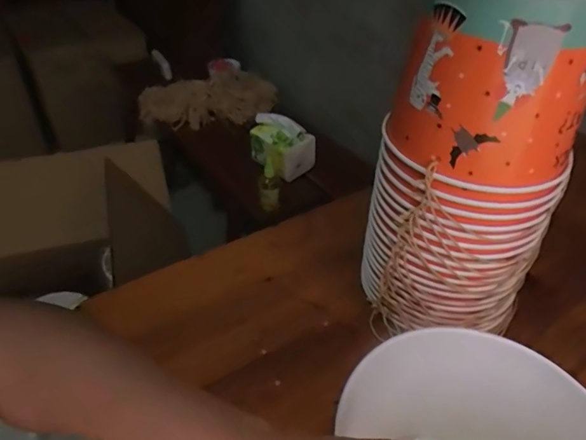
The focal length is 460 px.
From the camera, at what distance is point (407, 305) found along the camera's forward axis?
18.04 inches

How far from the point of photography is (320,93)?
1.53 meters

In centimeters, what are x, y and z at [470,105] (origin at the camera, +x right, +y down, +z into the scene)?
(13.0, -8.4, 33.7)

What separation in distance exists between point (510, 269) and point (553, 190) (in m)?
0.08

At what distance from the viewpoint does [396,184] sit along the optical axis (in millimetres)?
403

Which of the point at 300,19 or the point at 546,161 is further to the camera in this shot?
the point at 300,19

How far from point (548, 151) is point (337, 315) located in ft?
0.85

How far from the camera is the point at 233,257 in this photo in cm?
55.5

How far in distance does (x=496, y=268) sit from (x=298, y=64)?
1162 mm

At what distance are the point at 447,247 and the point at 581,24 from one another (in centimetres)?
19.0

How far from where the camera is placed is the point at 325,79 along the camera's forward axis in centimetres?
150.2

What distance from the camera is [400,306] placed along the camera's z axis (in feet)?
1.52

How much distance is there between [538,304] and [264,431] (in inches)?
16.10

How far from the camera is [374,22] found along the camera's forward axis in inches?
53.45

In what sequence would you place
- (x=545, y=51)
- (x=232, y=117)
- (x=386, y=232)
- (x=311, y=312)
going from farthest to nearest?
(x=232, y=117) > (x=311, y=312) > (x=386, y=232) > (x=545, y=51)

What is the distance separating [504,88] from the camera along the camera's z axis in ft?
1.05

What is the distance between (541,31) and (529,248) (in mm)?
193

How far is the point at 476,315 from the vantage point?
0.45m

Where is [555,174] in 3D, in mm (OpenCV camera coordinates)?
(212, -37, 370)

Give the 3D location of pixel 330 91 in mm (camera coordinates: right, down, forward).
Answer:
(124, -427, 1532)

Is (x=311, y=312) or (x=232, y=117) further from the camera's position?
(x=232, y=117)

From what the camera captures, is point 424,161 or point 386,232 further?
point 386,232

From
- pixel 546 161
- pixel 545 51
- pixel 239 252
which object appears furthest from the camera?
pixel 239 252
